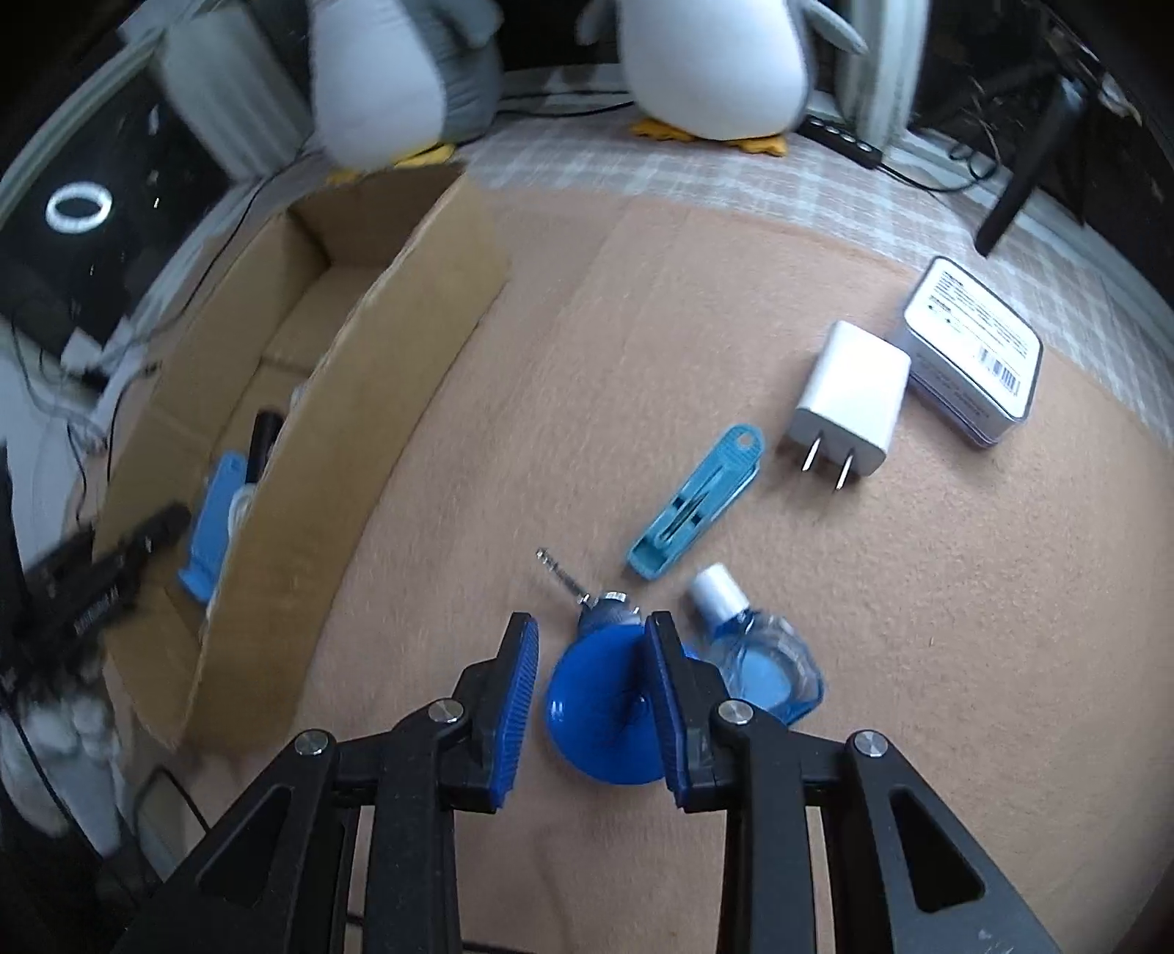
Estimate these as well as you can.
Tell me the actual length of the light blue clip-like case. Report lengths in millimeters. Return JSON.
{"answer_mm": 57}
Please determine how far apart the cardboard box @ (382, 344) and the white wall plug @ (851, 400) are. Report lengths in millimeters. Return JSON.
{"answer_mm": 159}
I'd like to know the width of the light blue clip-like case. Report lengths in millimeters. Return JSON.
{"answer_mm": 14}
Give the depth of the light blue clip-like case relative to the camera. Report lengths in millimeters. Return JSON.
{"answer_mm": 133}
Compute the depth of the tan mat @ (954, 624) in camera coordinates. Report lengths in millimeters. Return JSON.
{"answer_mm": 120}
